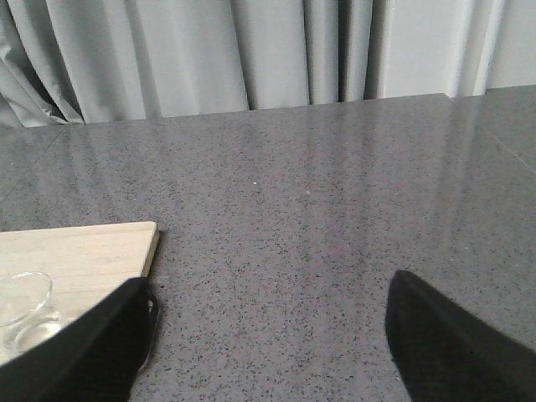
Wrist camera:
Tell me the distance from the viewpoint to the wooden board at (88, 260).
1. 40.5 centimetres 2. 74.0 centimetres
1. 40.5 centimetres
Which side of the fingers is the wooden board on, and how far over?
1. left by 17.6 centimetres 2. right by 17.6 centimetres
1. left by 17.6 centimetres
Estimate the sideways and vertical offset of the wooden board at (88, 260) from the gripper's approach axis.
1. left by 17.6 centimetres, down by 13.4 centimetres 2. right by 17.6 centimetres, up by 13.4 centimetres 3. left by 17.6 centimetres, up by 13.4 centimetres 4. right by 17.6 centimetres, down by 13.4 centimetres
1. left by 17.6 centimetres, down by 13.4 centimetres
